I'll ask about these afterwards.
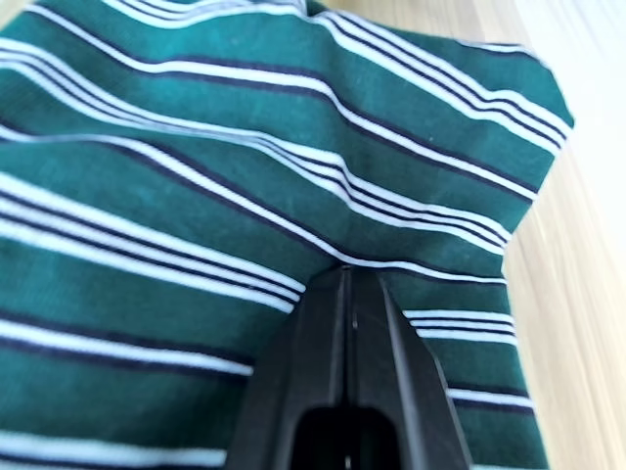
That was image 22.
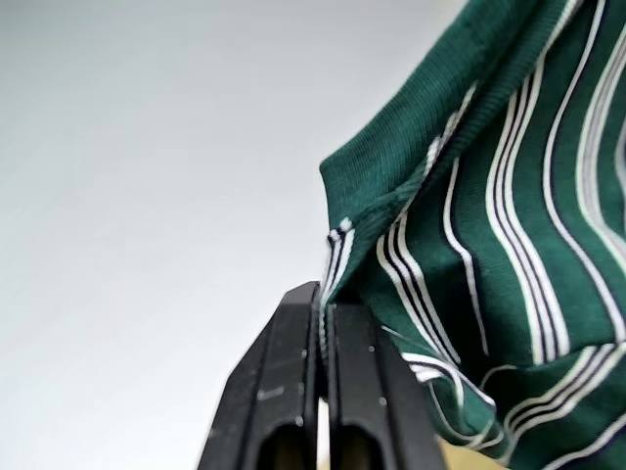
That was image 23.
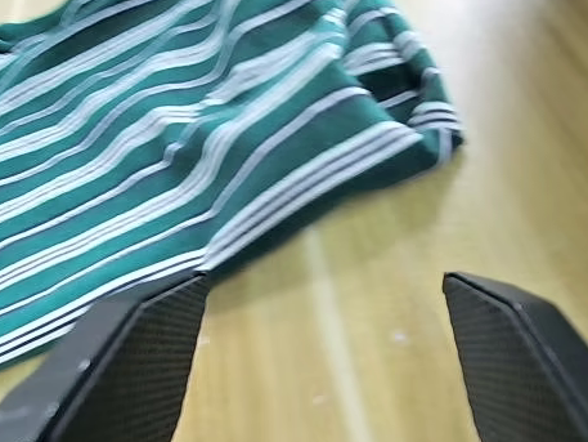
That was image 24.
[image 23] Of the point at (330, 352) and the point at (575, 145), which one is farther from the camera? the point at (575, 145)
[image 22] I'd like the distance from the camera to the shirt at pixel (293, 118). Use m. around 0.089 m
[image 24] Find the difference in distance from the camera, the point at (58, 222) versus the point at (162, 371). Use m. around 0.108 m
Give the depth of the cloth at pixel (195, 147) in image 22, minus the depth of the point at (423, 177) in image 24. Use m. -0.058 m
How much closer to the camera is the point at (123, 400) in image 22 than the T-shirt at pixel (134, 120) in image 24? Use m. 0.119 m
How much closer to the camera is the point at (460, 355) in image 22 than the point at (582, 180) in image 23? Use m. 0.048 m
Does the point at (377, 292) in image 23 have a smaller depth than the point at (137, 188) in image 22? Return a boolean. false
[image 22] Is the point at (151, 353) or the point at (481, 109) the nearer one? the point at (151, 353)
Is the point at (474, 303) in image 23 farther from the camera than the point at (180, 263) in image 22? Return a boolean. true
